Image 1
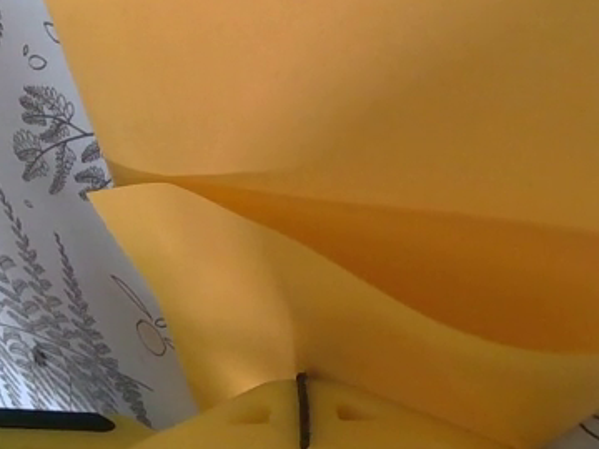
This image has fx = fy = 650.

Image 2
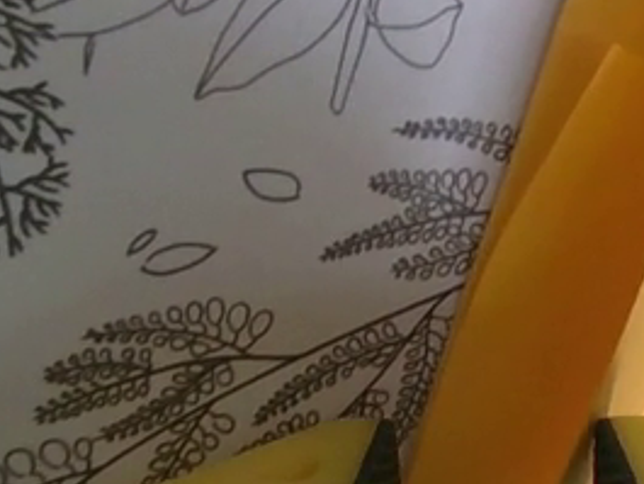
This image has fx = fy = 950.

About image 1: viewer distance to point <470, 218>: 0.063 m
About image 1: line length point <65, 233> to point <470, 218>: 0.092 m
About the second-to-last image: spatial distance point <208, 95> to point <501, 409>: 0.050 m
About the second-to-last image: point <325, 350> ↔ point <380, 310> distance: 0.013 m
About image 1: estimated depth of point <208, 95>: 0.081 m
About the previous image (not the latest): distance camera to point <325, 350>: 0.087 m
